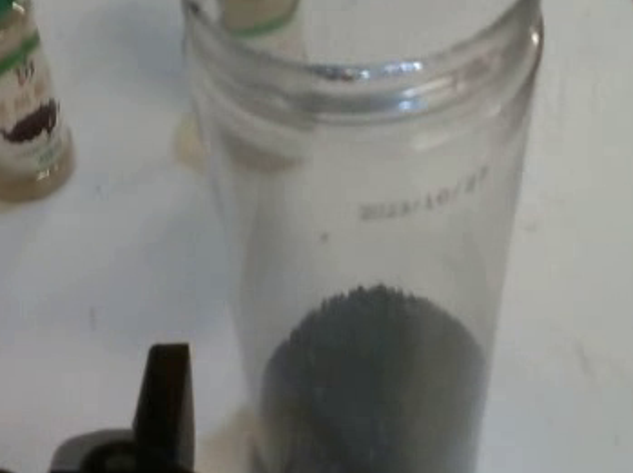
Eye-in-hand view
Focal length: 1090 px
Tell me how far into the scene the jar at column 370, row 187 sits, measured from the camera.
18.5 centimetres

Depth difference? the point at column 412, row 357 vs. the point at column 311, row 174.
5.0 centimetres

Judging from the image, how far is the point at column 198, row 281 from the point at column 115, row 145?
7.1 centimetres

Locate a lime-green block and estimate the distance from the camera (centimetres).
The camera can't see the lime-green block from here.

